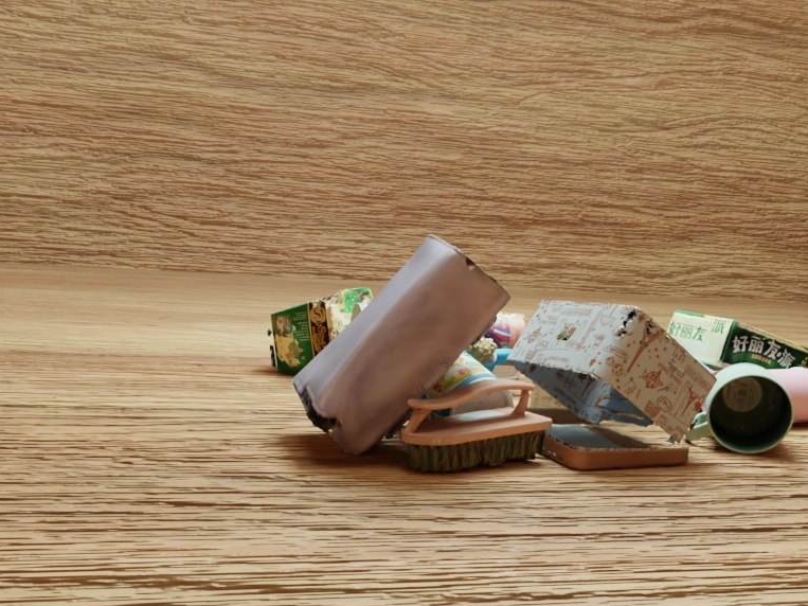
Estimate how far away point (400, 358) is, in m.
0.831
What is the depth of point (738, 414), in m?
0.983
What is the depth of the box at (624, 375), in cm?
96.2
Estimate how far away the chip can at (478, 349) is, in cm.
120.8
